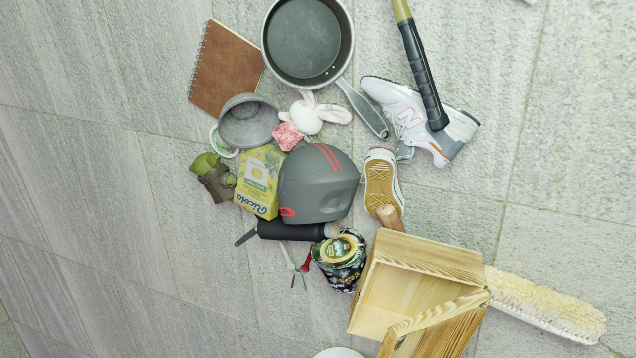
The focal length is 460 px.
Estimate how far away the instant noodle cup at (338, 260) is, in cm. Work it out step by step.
Edges: (342, 228), (342, 292)
Physical span parallel to the image plane ≈ 15.9 cm
Apparent span = 292 - 228 = 64 px
Distance from the camera = focal length · physical span / apparent span = 460 · 15.9 / 64 = 114.3 cm
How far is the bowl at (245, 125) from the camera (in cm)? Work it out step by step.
Edges: (217, 122), (279, 122)
Physical span parallel to the image plane ≈ 14.3 cm
Apparent span = 279 - 217 = 62 px
Distance from the camera = focal length · physical span / apparent span = 460 · 14.3 / 62 = 106.1 cm
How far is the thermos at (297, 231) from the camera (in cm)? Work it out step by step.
Edges: (256, 227), (340, 231)
Physical span parallel to the image plane ≈ 20.8 cm
Apparent span = √((340 - 256)² + (231 - 227)²) = 84 px
Distance from the camera = focal length · physical span / apparent span = 460 · 20.8 / 84 = 113.9 cm
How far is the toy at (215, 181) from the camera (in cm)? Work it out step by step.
Edges: (198, 155), (232, 199)
Physical span parallel to the image plane ≈ 14.8 cm
Apparent span = √((232 - 198)² + (199 - 155)²) = 56 px
Distance from the camera = focal length · physical span / apparent span = 460 · 14.8 / 56 = 121.6 cm
